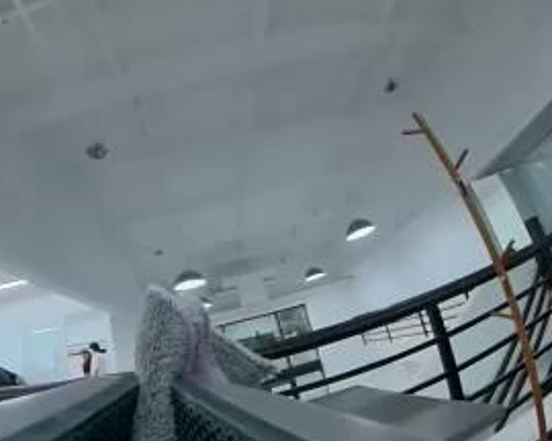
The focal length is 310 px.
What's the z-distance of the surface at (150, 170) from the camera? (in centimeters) 410.7 centimeters
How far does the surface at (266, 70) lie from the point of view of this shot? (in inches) 133.4 inches
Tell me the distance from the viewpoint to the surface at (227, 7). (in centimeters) 251.9 centimeters
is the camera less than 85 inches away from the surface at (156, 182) no
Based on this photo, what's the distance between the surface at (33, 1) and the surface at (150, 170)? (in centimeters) 283.3 centimeters
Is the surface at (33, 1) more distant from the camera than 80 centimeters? yes
